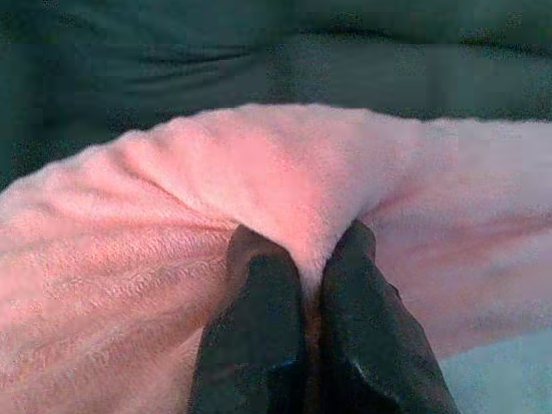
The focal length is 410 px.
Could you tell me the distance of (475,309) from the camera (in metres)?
0.10

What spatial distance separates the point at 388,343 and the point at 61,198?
9.8 centimetres

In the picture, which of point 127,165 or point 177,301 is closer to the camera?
point 177,301

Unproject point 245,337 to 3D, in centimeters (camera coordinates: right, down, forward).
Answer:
(-0.5, 2.0, 6.1)

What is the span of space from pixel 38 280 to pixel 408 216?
0.309ft

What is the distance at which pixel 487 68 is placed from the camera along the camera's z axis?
2.884 feet

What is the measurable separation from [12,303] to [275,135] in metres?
0.07

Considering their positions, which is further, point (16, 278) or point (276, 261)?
point (16, 278)

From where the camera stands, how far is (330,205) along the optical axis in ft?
0.27

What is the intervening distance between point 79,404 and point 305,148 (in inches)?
2.66

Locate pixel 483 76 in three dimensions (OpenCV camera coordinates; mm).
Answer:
(443, -279, 879)

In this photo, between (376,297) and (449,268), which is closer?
(376,297)

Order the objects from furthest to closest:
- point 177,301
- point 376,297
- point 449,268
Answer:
point 449,268 > point 177,301 > point 376,297

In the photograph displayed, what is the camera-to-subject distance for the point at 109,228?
0.11m

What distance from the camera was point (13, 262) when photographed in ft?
0.33

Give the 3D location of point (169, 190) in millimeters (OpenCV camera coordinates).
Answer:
(-28, -4, 108)

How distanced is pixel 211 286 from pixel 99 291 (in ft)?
0.08

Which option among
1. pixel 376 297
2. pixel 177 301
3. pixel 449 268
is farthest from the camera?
pixel 449 268

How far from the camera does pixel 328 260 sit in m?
0.08

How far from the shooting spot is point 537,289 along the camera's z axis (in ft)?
0.36

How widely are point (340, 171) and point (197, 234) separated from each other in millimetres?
38

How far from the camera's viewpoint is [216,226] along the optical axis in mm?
101

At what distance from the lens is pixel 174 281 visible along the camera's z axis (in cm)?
9.2
